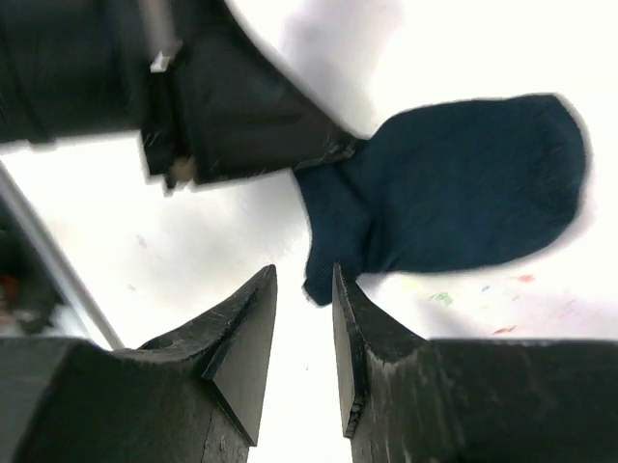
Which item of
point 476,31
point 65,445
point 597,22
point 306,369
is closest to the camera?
point 65,445

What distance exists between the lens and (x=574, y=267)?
166 millimetres

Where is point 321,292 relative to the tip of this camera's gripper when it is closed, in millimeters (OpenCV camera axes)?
(8, 16, 57)

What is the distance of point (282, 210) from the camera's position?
0.770 feet

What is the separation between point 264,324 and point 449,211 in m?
0.110

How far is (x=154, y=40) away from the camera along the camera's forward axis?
0.410 ft

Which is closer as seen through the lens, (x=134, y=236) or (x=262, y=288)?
(x=262, y=288)

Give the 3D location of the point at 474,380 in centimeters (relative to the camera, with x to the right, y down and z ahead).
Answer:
(1.3, 1.3, 3.2)

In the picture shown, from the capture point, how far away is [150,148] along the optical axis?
13.3cm

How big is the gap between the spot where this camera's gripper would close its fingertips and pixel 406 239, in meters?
0.066

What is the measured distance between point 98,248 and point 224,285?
5.53 inches

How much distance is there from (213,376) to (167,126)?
0.103 m

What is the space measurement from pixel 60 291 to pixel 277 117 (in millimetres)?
297

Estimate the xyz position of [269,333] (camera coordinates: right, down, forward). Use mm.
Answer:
(-16, 34, 126)

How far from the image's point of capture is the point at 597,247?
6.37 inches

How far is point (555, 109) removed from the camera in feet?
0.521

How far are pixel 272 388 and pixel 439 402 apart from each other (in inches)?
9.19

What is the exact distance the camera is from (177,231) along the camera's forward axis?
0.910ft

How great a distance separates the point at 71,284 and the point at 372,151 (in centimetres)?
30.0

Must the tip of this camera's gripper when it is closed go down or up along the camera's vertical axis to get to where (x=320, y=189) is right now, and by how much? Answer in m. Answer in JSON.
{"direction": "up", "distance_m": 0.040}

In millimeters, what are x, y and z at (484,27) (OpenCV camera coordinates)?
(79, -96, 178)

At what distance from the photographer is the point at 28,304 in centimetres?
35.5

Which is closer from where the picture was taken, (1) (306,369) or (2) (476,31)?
(2) (476,31)

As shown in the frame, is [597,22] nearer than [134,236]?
Yes

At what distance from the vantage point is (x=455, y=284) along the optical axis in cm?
18.9

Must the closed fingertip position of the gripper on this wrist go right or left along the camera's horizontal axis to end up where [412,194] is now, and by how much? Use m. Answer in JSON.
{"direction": "right", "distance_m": 0.053}

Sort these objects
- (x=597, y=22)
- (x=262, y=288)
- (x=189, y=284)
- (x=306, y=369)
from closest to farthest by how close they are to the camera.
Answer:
(x=262, y=288)
(x=597, y=22)
(x=306, y=369)
(x=189, y=284)
